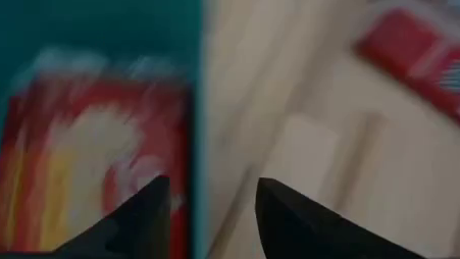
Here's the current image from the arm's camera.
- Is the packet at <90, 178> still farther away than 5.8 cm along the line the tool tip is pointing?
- Yes.
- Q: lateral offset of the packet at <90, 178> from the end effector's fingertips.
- 68 mm left.
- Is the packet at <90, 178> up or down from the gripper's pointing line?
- Down.
